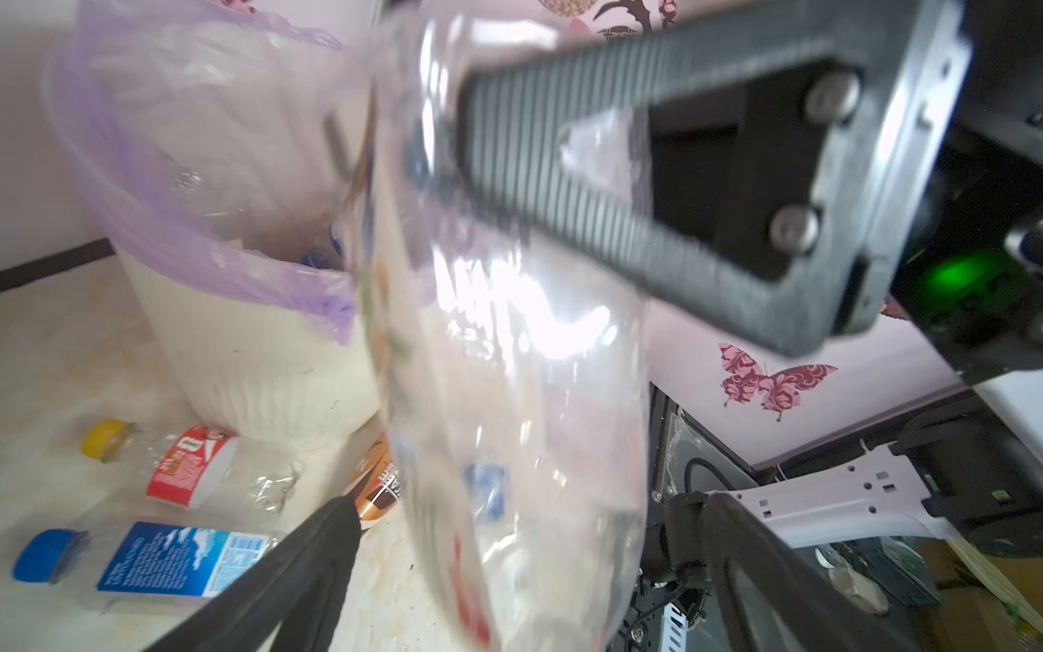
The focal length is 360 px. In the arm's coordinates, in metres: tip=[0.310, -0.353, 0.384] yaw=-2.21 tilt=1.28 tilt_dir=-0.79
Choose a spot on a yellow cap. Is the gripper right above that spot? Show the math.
Yellow cap: pixel (110, 428)
Spot straight below the gripper: (341, 649)
Error right in the picture ≈ -0.228 m
Error up in the picture ≈ 0.122 m
Picture right, in the arm's axes = (cos(yaw), sin(yaw)) = (cos(-2.21), sin(-2.21)) = (-0.597, -0.803)
Picture up, in the arm's axes = (-sin(yaw), cos(yaw)) = (0.803, -0.597)
Move = error right × picture right + error up × picture up = -0.228 × (-0.597, -0.803) + 0.122 × (0.803, -0.597) = (0.234, 0.110) m
Goal = tip + move = (0.310, -0.353) + (0.234, 0.110) = (0.544, -0.243) m
Length of the move = √(0.234² + 0.110²) = 0.259 m
Lined up (within 0.02 m)? 0.259 ≥ 0.02, so no
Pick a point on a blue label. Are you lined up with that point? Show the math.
Blue label: pixel (168, 560)
Spot straight below the gripper: (341, 649)
Error right in the picture ≈ -0.141 m
Error up in the picture ≈ 0.040 m
Picture right, in the arm's axes = (cos(yaw), sin(yaw)) = (cos(-2.21), sin(-2.21)) = (-0.597, -0.803)
Picture up, in the arm's axes = (-sin(yaw), cos(yaw)) = (0.803, -0.597)
Move = error right × picture right + error up × picture up = -0.141 × (-0.597, -0.803) + 0.040 × (0.803, -0.597) = (0.116, 0.089) m
Goal = tip + move = (0.310, -0.353) + (0.116, 0.089) = (0.426, -0.264) m
Length of the move = √(0.116² + 0.089²) = 0.146 m
Lined up (within 0.02 m)? 0.146 ≥ 0.02, so no
